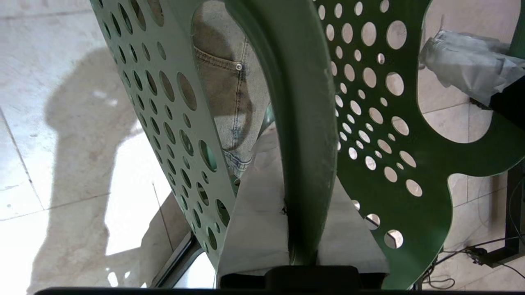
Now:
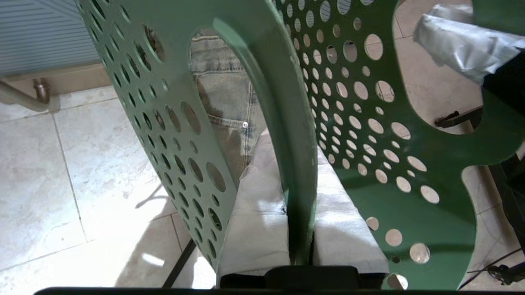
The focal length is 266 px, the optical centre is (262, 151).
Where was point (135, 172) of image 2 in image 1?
[106, 127]
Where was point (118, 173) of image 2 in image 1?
[81, 127]
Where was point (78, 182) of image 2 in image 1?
[22, 135]
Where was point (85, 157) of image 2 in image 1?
[31, 102]
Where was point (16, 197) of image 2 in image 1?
out of view
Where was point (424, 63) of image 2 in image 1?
[461, 21]
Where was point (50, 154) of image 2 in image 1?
out of view
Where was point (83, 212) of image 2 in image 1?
[34, 174]
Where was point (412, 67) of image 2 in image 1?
[446, 24]
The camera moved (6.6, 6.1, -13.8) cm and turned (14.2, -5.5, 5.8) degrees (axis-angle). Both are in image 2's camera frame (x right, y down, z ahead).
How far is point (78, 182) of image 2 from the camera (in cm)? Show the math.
Match in image 1: (22, 135)
Lens distortion: small
Without the rotation = (22, 135) rotated by (-14.2, 5.5, -5.8) degrees = (62, 222)
Shift in y = 222 - 182 = 40 px
Pixels from centre = 222 - 151 = 71 px
Depth = (focal length × move down - pixels from centre × move ahead) / shift = (266 × 6.1 - 71 × (-13.8)) / 40 = (1622.6 - (-979.8)) / 40 = 2602.4 / 40 = 65.1 cm
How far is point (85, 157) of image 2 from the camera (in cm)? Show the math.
Match in image 1: (31, 102)
Lens distortion: small
Without the rotation = (31, 102) rotated by (-14.2, 5.5, -5.8) degrees = (73, 190)
Shift in y = 190 - 157 = 33 px
Pixels from centre = 190 - 151 = 39 px
Depth = (focal length × move down - pixels from centre × move ahead) / shift = (266 × 6.1 - 39 × (-13.8)) / 33 = (1622.6 - (-538.2)) / 33 = 2160.8 / 33 = 65.5 cm
